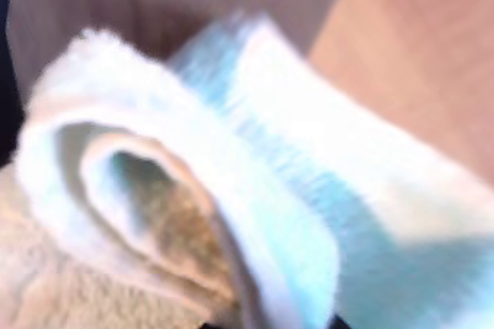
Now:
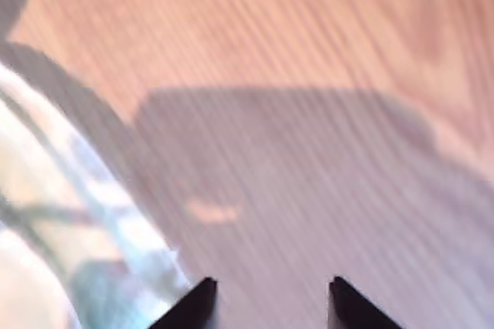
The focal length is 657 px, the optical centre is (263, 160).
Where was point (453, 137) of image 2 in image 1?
out of view
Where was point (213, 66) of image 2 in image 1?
out of view
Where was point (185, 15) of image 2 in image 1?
out of view
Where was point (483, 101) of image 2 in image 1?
out of view
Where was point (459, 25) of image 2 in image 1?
out of view
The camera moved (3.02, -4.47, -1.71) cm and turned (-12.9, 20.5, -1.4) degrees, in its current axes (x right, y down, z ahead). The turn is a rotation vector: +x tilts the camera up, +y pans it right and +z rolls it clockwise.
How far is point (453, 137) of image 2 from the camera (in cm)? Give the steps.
In image 1: out of view, so can't triangulate
Depth by eye: about 22.8 cm
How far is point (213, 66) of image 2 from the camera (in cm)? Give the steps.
In image 1: out of view, so can't triangulate
Depth by eye: about 20.2 cm
